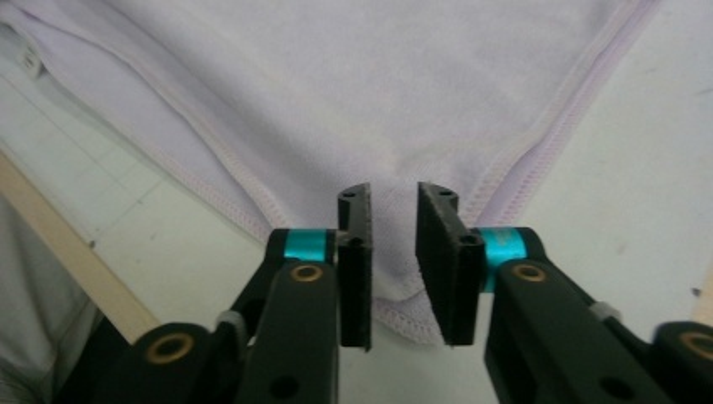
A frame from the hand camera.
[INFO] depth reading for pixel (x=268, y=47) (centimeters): 20
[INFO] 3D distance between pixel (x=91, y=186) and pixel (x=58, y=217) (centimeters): 2
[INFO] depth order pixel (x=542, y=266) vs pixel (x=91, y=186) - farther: pixel (x=91, y=186)
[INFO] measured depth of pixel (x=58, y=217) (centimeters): 16
